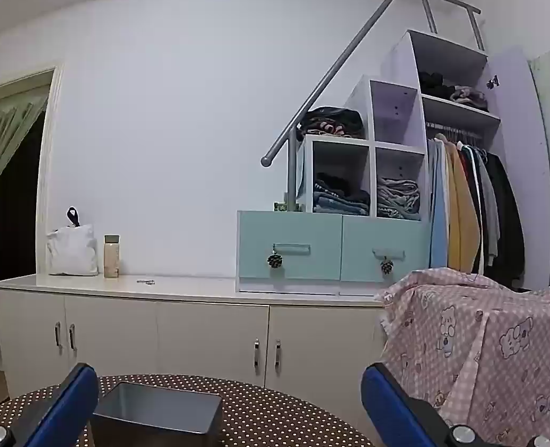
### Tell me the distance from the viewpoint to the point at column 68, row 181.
143.4 centimeters, roughly.

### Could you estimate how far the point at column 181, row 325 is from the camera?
It's 100.0 centimeters away.

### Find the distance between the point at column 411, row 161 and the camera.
It's roughly 127.9 centimeters from the lens.

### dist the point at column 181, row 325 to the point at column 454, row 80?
I'd say 173.2 centimeters.

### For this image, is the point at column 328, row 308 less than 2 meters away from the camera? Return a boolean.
True

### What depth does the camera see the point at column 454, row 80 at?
It's 143.2 centimeters away.

